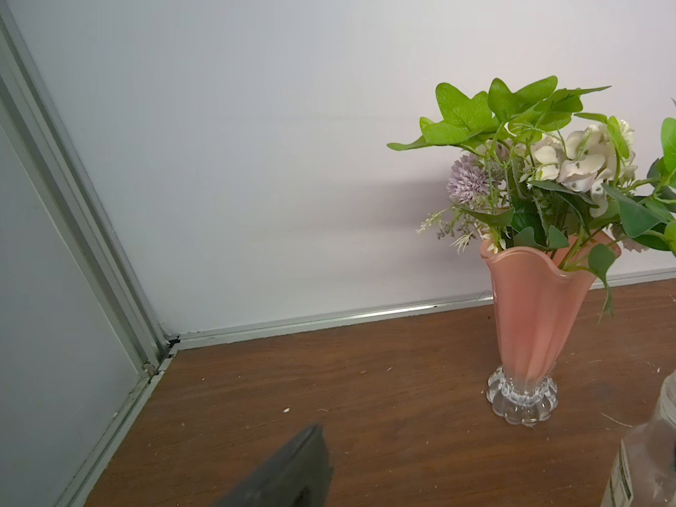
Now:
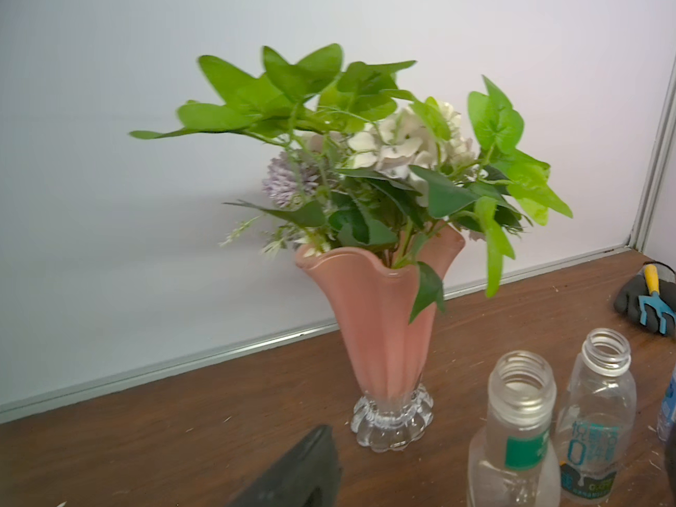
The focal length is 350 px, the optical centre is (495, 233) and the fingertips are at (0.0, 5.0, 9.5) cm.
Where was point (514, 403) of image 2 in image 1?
out of view
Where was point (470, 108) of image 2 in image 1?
[663, 133]
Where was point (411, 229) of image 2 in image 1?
[583, 236]
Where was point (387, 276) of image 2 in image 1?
[558, 276]
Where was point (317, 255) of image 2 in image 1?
[496, 249]
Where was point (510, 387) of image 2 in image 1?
out of view
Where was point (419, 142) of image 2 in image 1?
[603, 160]
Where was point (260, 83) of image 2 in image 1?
[472, 104]
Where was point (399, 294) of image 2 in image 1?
[562, 292]
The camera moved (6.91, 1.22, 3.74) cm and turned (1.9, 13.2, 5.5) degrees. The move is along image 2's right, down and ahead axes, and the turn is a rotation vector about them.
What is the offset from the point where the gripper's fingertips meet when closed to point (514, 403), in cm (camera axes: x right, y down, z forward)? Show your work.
Match in image 1: out of view, so can't triangulate
Depth ≈ 20.8 cm
Right of the camera ≈ 1.1 cm
Down from the camera ≈ 9.4 cm
From the fingertips = (right, down, depth) − fingertips = (1.1, 9.4, 20.8) − (0.0, 5.0, 9.5) = (1.1, 4.4, 11.3) cm
Would the fingertips close on that exact spot? no
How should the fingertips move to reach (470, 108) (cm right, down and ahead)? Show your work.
Match in image 1: (663, 133)
Lens distortion: small
Corrected for the turn = (663, 133) rotated by (-1.9, -13.2, -5.5) degrees = (563, 142)
Parallax in x = 563 − 470 = 93 px
Pixels from centre = 563 − 495 = 68 px
Depth = (focal length × move right − pixels from centre × move ahead) / parallax = (350 × 6.91 − 68 × 3.74) / 93 = (2418.5 − 254.32) / 93 = 2164.18 / 93 = 23.3 cm
Right of the camera ≈ -1.7 cm
Down from the camera ≈ -7.8 cm
From the fingertips = (right, down, depth) − fingertips = (-1.7, -7.8, 23.3) − (0.0, 5.0, 9.5) = (-1.7, -12.8, 13.8) cm
Would the fingertips close on that exact spot? no
